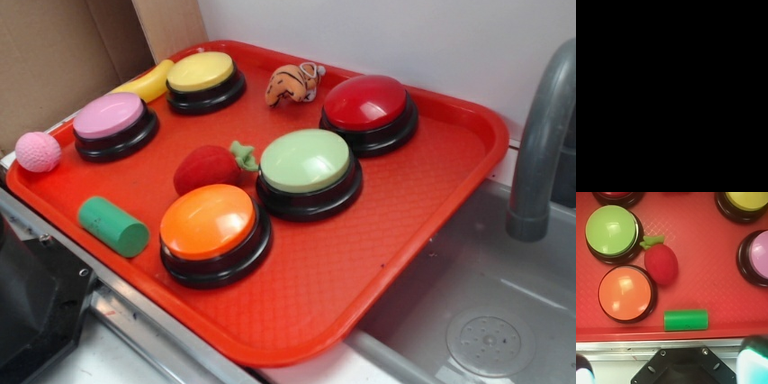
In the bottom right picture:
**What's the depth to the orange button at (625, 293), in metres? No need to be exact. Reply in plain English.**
The distance between the lens and the orange button at (625, 293) is 0.26 metres.

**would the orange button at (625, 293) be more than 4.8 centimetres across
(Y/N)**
Y.

